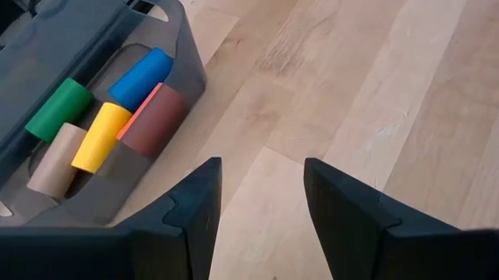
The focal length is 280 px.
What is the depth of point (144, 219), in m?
0.063
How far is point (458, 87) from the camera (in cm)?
22.1
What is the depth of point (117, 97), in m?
0.249
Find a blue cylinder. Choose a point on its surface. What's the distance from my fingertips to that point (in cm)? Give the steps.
Where the fingertips would meet: at (262, 175), depth ≈ 11.0 cm
Blue cylinder: at (131, 88), depth ≈ 25.2 cm
Forward = object depth − fingertip depth = 25.2 − 11.0 = 14.2 cm
Right of the fingertips ≈ -10.3 cm
Down from the fingertips ≈ -5.2 cm
Straight-line distance = √(forward² + right² + down²) = √(14.2² + (-10.3)² + (-5.2)²) = 18.3 cm
